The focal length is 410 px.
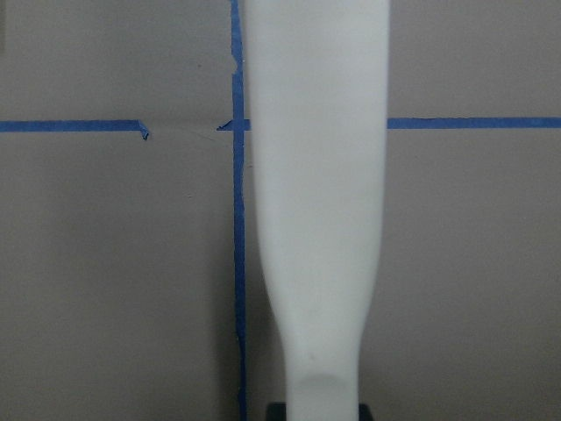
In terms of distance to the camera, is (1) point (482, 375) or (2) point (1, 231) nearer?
(2) point (1, 231)

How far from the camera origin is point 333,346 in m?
0.148

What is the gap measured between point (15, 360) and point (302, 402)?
35.3 centimetres

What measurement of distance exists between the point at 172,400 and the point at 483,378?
1.008ft

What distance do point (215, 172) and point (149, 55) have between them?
4.64 inches

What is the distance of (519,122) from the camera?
382mm

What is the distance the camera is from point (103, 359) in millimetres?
383

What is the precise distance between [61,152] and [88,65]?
8.1 cm

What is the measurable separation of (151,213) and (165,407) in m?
0.188

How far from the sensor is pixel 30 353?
1.244 feet

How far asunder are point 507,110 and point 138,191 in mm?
352

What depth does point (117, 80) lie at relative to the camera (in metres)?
0.362

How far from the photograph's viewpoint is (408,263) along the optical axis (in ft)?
1.278

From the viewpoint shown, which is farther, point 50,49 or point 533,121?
point 533,121

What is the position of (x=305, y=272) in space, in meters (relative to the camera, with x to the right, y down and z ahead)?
(0.009, 0.023, 0.148)

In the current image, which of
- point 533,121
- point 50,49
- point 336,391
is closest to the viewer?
point 336,391

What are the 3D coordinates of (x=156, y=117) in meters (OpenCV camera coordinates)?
(-0.113, -0.083, 0.366)

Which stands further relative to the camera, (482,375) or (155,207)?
(482,375)

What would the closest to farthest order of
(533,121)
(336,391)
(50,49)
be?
1. (336,391)
2. (50,49)
3. (533,121)

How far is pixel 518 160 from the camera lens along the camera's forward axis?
0.386m

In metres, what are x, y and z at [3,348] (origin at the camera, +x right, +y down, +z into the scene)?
(-0.261, 0.131, 0.378)

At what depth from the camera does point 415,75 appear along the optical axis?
374 mm

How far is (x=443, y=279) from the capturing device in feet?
1.289
